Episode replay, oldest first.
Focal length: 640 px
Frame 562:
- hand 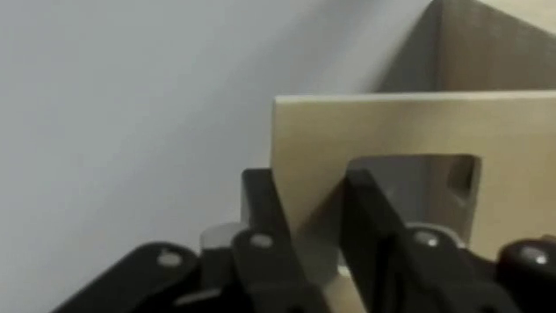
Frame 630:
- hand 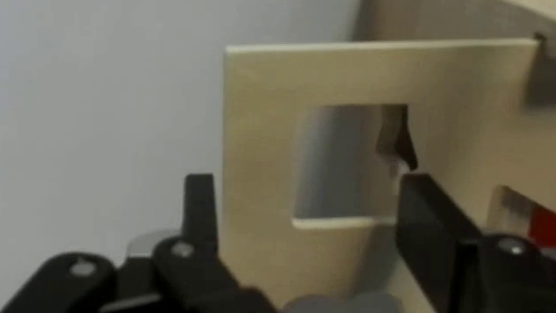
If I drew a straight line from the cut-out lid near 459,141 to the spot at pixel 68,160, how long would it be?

186 millimetres

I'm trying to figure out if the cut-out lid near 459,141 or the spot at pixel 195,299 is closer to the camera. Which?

The spot at pixel 195,299

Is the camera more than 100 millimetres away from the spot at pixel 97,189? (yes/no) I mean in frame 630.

Yes

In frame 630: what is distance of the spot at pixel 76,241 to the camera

310 millimetres

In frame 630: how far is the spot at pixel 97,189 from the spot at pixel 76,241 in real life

31 millimetres

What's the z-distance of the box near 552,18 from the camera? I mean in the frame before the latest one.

226 millimetres

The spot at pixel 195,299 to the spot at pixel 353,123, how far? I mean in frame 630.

214 millimetres

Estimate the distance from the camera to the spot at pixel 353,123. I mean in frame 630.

309 millimetres

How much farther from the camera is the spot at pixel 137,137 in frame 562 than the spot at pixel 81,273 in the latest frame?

188 millimetres

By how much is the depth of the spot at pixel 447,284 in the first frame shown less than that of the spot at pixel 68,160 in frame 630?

179 millimetres

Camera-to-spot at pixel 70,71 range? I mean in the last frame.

272 millimetres

